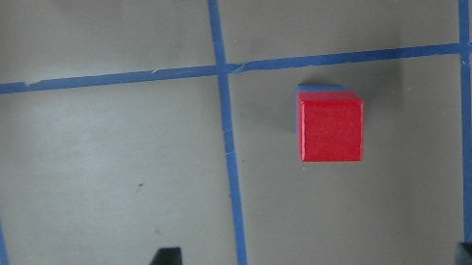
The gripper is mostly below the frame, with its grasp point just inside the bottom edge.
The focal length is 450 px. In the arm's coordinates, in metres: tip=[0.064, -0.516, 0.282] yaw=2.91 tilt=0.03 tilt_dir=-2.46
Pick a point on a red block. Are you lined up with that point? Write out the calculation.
Red block: pixel (331, 115)
Going straight down, the gripper lands at: (290, 126)
Gap right in the picture ≈ 0.029 m
Gap up in the picture ≈ 0.025 m
Picture right, in the arm's axes = (cos(yaw), sin(yaw)) = (cos(2.91), sin(2.91)) = (-0.973, 0.230)
Picture up, in the arm's axes = (-sin(yaw), cos(yaw)) = (-0.230, -0.973)
Move = gap right · picture right + gap up · picture up = 0.029 · (-0.973, 0.230) + 0.025 · (-0.230, -0.973) = (-0.034, -0.018) m
New position = tip + move = (0.064, -0.516) + (-0.034, -0.018) = (0.030, -0.534) m
Length of the move = √((-0.034)² + (-0.018)²) = 0.038 m
Lined up (within 0.02 m)? 0.038 ≥ 0.02, so no
